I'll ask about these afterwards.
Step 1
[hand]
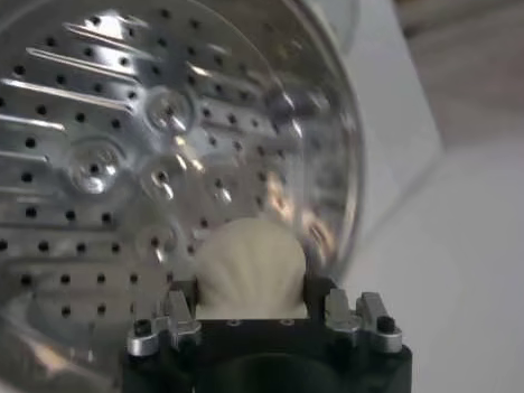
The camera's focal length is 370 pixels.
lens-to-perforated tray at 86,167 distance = 253mm
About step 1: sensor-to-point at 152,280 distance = 287mm
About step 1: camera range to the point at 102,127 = 258mm
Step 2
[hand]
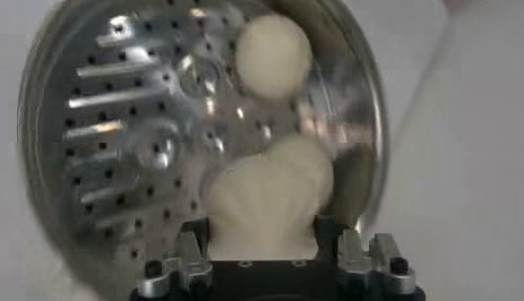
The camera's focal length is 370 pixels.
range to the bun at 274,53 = 317mm
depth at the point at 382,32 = 649mm
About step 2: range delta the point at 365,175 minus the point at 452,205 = -157mm
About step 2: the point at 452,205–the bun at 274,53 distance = 356mm
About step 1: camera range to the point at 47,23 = 231mm
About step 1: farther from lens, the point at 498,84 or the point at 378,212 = The point at 498,84
